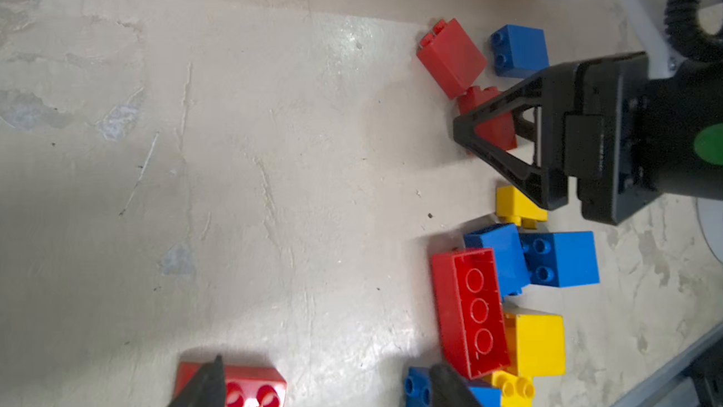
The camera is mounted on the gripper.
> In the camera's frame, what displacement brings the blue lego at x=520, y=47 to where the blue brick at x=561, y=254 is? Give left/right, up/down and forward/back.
0.2 inches right / 5.3 inches down / 1.5 inches back
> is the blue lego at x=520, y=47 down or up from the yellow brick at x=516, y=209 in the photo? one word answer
up
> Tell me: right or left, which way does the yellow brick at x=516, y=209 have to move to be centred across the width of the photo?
left
